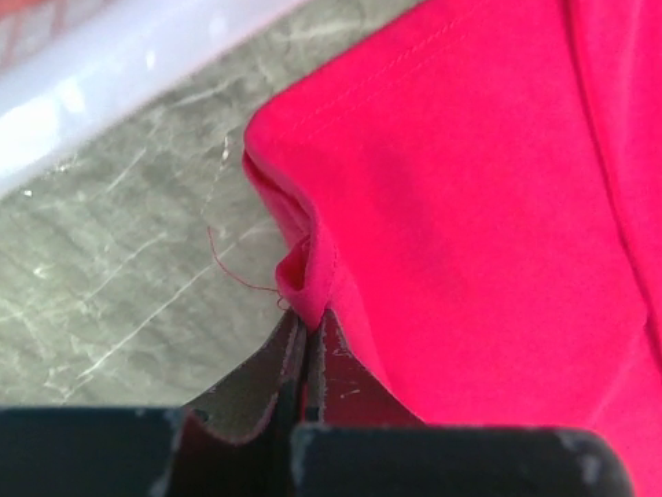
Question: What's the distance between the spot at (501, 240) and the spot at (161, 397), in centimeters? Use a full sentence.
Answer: Measured in 3D, the distance from the spot at (501, 240) to the spot at (161, 397) is 16.2 centimetres.

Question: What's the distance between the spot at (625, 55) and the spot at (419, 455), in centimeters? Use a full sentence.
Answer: Measured in 3D, the distance from the spot at (625, 55) to the spot at (419, 455) is 22.4 centimetres.

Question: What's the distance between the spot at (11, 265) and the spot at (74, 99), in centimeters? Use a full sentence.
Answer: Measured in 3D, the distance from the spot at (11, 265) to the spot at (74, 99) is 13.7 centimetres.

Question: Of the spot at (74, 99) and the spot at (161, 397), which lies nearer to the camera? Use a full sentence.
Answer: The spot at (74, 99) and the spot at (161, 397) differ in depth, and the closer of them is the spot at (74, 99).

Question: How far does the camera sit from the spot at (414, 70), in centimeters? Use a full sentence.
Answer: The spot at (414, 70) appears at a camera distance of 19.9 centimetres.

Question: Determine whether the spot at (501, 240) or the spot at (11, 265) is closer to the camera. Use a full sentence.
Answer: Between the spot at (501, 240) and the spot at (11, 265), the one more in the foreground is the spot at (11, 265).

